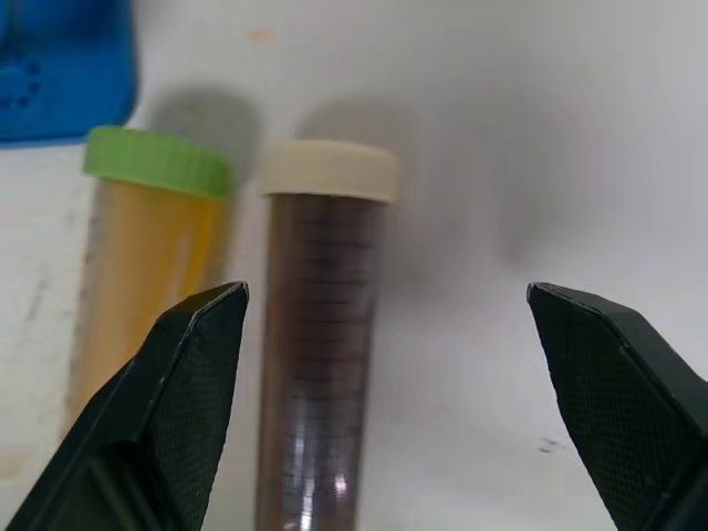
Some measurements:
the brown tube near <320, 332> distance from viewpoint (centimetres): 10.7
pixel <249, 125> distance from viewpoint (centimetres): 12.9
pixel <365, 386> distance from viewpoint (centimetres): 11.4
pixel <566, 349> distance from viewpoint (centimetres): 8.4
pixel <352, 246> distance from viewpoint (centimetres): 10.6
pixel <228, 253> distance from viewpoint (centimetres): 12.9
